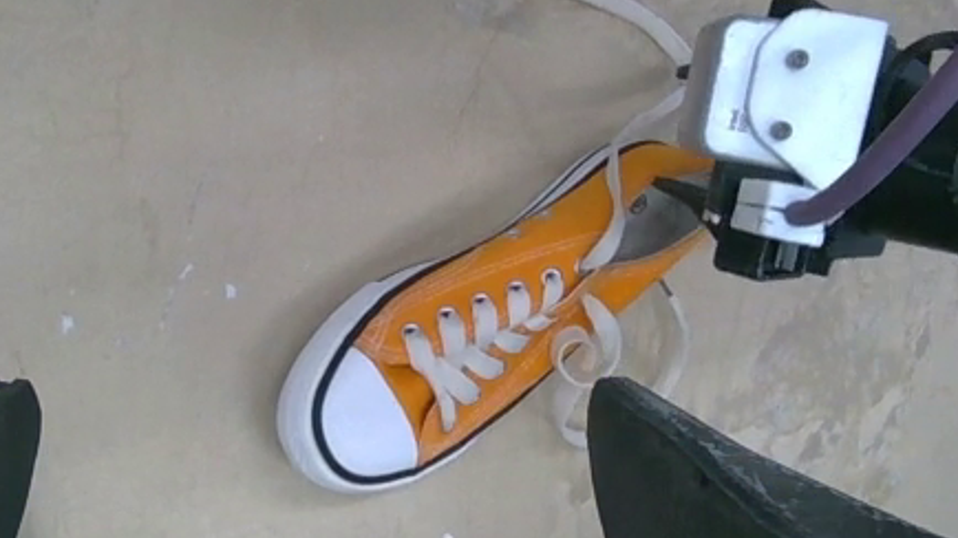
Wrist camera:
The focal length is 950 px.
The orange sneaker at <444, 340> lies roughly 266 mm from the fingertips.
